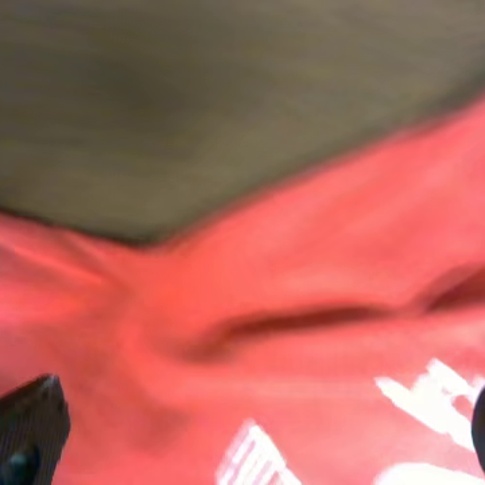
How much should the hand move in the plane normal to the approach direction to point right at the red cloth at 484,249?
Right by 11 centimetres and down by 3 centimetres.

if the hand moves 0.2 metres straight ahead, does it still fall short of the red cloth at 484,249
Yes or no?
No.

